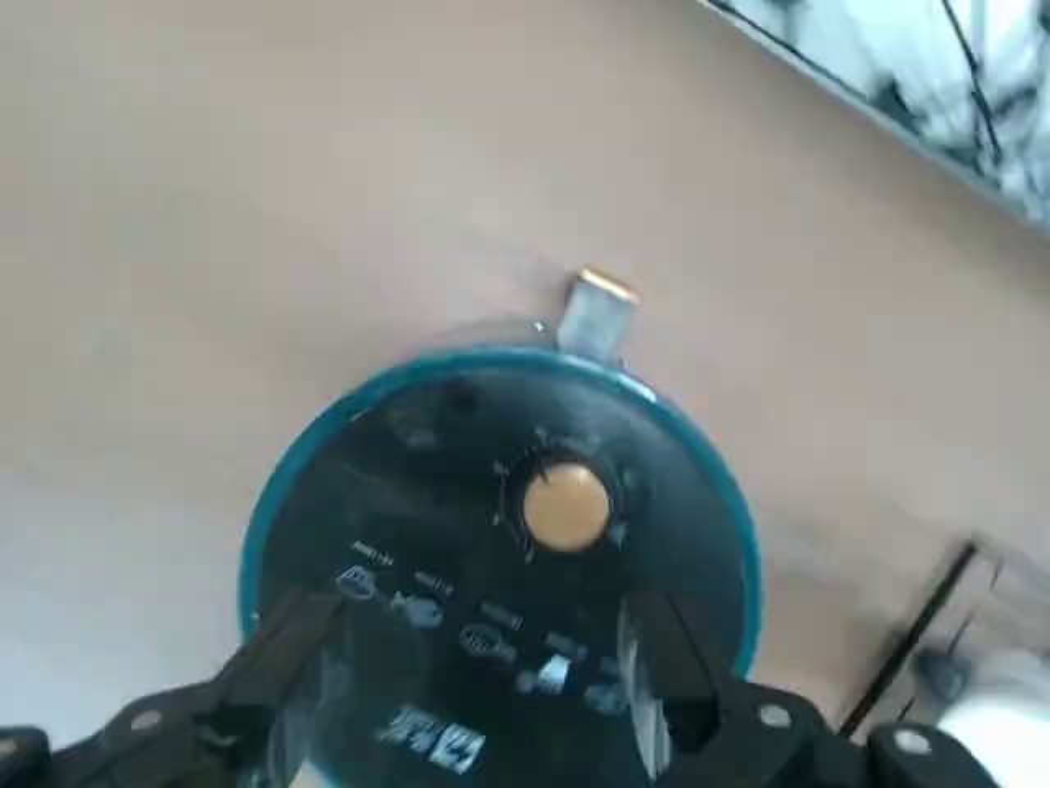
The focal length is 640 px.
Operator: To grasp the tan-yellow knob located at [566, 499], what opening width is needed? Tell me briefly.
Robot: 31 millimeters, roughly.
